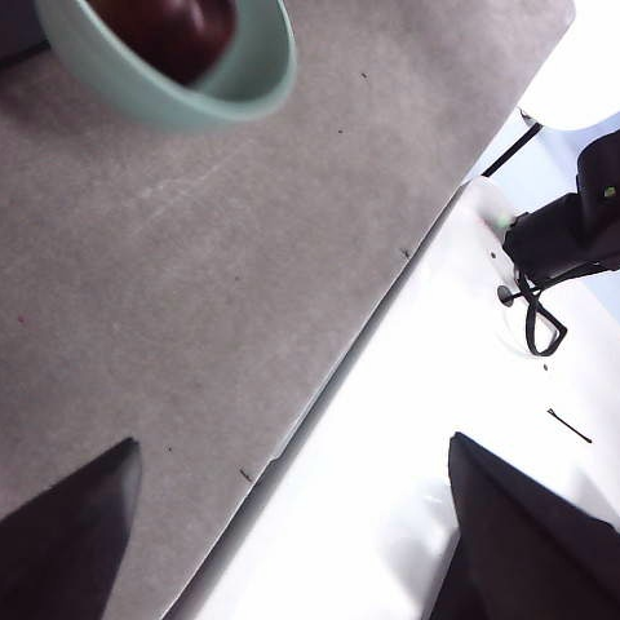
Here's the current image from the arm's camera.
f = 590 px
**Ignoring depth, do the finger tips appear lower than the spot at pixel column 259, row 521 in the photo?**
no

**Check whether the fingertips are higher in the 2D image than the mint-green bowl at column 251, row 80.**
no

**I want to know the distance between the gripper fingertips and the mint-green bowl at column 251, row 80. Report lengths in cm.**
24

